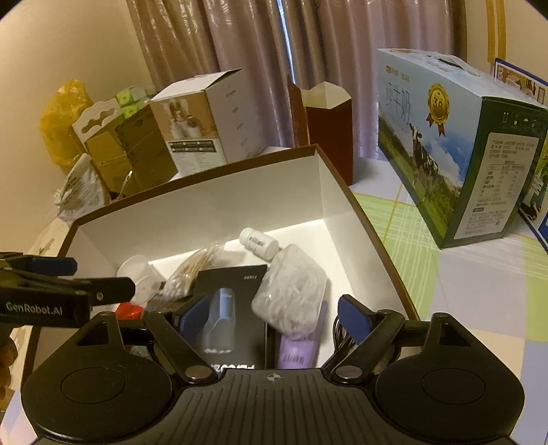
Quick one: depth of the brown-rimmed white box at column 212, row 205 (mm)? No need to be exact. Number only.

310

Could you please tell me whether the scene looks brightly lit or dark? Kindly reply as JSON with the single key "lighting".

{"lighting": "bright"}

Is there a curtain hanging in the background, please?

Yes, there is.

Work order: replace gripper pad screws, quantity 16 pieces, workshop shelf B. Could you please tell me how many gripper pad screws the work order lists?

The work order lists 16 pieces.

What is the depth value of the spot at pixel column 89, row 188 (mm)? No need to be exact. Number only.

877

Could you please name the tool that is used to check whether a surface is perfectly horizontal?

A spirit level.

Would the spot at column 258, row 243 be more than 500 mm from the camera in this shot? Reply YES or NO.

NO.

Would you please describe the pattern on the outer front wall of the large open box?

It has a pattern of small white marks scattered on a dark background.

